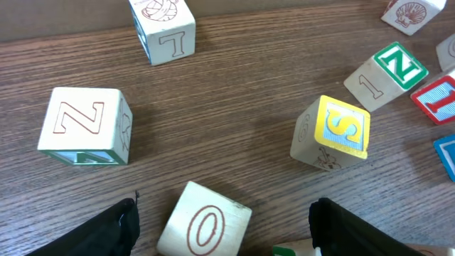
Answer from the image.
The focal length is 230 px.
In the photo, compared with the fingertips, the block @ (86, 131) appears higher.
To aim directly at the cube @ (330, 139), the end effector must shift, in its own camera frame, up.
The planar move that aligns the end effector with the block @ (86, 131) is 2.4 inches to the left and 1.0 inches up.
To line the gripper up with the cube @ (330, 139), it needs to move 2.1 inches to the right.
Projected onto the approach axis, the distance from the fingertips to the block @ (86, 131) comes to 0.8 inches.
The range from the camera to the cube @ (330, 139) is 4.5 inches.
